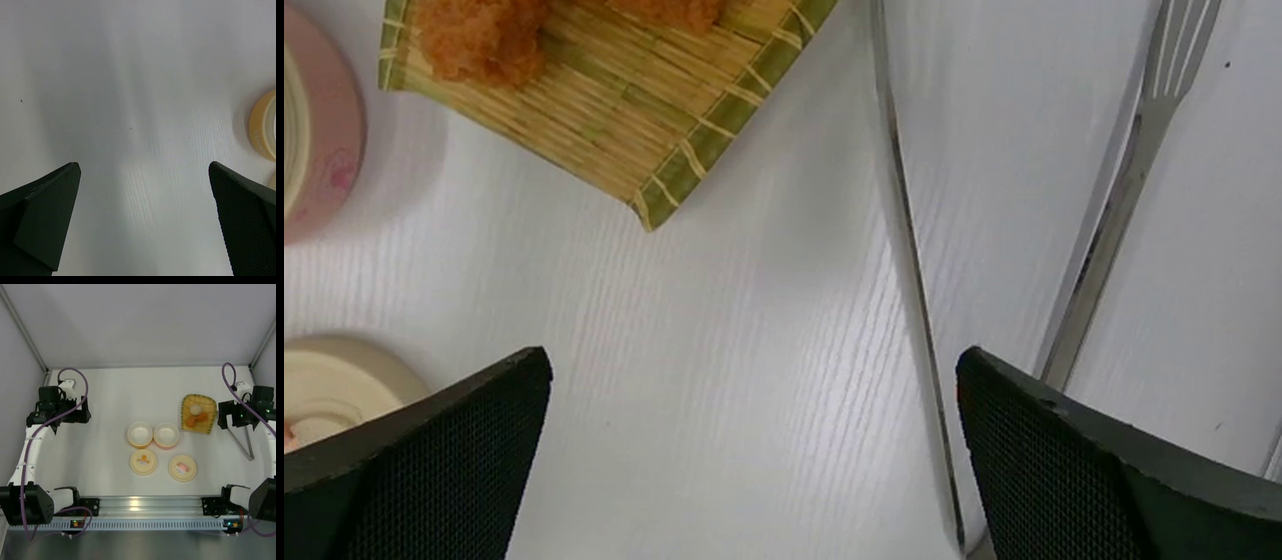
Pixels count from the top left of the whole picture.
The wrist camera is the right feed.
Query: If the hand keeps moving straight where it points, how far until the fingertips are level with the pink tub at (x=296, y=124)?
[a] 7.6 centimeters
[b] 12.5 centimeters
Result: b
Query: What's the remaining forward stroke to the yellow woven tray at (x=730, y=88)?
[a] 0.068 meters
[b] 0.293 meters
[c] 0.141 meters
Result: c
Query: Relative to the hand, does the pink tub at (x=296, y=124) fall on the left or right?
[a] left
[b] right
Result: a
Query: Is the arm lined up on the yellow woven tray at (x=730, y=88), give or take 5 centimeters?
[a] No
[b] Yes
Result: b
